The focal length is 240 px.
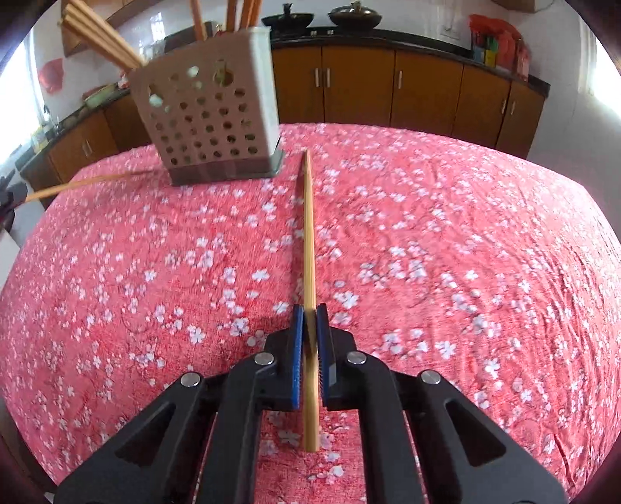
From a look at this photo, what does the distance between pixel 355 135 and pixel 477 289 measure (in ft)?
0.77

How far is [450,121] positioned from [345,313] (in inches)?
59.39

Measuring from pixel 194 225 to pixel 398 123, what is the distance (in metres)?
1.36

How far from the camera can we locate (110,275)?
6.18 inches

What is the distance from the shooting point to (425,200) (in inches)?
7.59

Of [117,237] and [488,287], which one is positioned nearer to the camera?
[488,287]

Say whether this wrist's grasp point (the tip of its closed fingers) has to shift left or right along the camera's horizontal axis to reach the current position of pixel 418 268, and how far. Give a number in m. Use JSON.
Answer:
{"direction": "right", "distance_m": 0.071}

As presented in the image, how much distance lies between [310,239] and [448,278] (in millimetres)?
97

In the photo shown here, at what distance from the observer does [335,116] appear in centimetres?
117.3

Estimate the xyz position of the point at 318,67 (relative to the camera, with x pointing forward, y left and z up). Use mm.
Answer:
(951, -41, 935)

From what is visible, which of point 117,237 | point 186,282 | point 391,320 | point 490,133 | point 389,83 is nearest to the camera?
point 391,320

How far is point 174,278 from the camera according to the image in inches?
5.97

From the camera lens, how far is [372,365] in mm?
67

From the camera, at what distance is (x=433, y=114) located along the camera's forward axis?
1.09 metres

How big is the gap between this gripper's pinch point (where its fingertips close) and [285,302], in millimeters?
19

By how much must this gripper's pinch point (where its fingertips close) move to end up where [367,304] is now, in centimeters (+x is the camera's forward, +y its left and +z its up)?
(0.6, -3.3, 0.6)

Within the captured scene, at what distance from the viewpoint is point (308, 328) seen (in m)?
0.11

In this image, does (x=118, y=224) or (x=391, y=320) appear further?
(x=118, y=224)

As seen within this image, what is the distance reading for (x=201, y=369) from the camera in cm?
11.2

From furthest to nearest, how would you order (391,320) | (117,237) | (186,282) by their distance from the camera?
(117,237), (186,282), (391,320)

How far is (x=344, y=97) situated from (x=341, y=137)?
3.503 feet

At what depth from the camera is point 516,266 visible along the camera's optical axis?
141 mm

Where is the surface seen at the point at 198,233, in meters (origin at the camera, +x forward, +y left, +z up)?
(0.179, 0.090, 0.015)

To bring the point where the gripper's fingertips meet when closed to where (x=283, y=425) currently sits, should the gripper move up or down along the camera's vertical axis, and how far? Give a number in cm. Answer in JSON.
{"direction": "down", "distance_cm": 4.9}

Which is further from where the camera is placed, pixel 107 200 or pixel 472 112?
pixel 472 112

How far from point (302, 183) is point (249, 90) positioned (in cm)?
9.7

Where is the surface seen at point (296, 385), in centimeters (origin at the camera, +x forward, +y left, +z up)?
(6.5, 0.4, -4.1)
